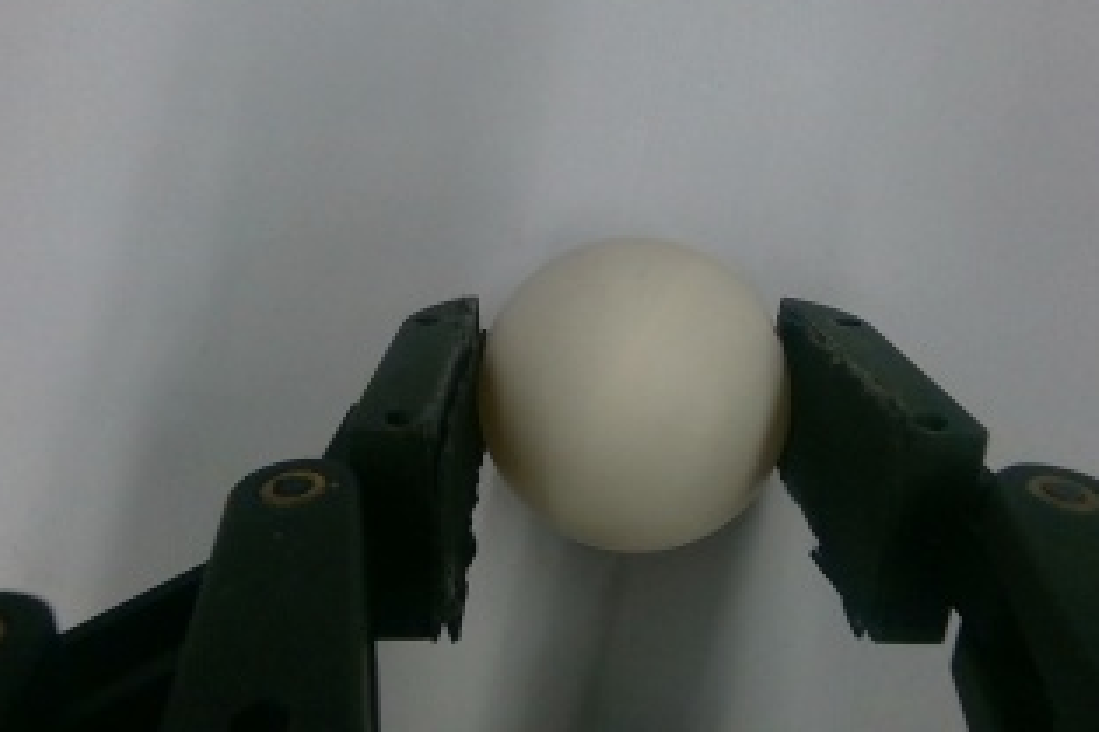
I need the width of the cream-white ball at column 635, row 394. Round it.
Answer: The cream-white ball at column 635, row 394: about 3 centimetres.
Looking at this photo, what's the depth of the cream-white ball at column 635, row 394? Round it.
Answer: It's about 7 centimetres away.
